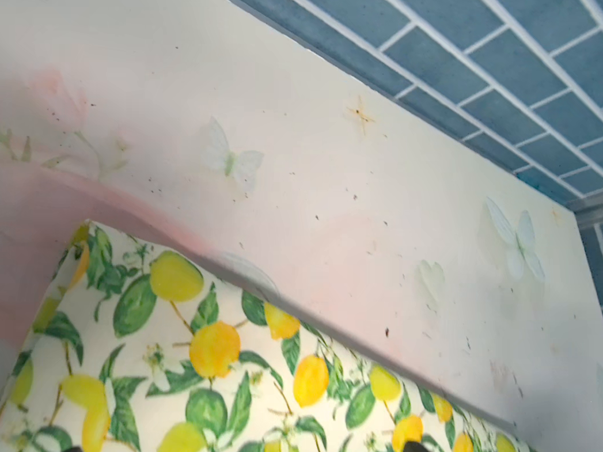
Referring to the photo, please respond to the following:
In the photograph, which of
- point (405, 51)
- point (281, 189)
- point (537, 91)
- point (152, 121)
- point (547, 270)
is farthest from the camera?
point (547, 270)

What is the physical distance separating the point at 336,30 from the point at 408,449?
312 millimetres

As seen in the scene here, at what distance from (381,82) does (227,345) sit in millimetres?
305

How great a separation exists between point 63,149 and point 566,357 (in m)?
0.56

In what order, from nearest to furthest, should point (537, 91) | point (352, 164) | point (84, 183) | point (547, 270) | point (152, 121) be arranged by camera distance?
1. point (84, 183)
2. point (152, 121)
3. point (352, 164)
4. point (537, 91)
5. point (547, 270)

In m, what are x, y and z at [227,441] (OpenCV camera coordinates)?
(-0.033, 0.088, 0.165)

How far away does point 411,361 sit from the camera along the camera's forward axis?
0.29m

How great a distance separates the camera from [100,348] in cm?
13.7

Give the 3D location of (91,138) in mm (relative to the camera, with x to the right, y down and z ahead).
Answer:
(-98, -38, 167)

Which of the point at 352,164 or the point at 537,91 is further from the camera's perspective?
the point at 537,91

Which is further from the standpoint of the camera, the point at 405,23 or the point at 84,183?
the point at 405,23

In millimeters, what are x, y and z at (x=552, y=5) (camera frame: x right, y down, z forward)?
(186, -156, 331)

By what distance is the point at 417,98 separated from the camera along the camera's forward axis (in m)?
0.42

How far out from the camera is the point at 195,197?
198mm

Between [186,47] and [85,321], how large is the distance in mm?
157

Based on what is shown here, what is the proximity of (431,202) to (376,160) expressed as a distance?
0.249ft

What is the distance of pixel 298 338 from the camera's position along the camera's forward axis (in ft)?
0.65

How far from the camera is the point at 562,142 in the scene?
0.51 m

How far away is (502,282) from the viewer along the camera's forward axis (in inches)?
17.01

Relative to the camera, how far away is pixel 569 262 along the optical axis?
23.48 inches

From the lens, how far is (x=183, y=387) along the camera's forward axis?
15.6 cm

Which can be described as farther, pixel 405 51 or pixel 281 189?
pixel 405 51

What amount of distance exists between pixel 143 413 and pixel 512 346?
37.5 centimetres
